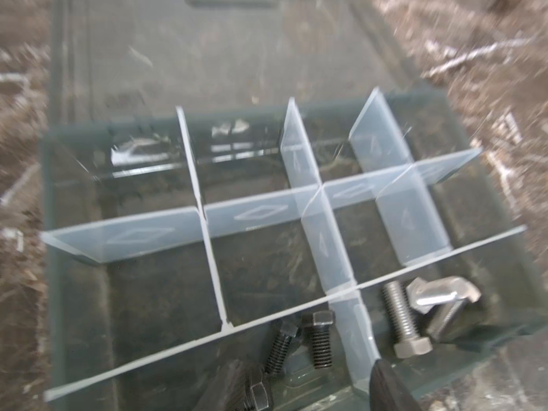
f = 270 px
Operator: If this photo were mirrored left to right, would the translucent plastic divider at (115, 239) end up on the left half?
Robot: no
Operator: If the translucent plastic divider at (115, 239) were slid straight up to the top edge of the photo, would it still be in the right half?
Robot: no
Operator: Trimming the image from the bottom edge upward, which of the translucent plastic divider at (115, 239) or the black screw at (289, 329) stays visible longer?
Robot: the translucent plastic divider
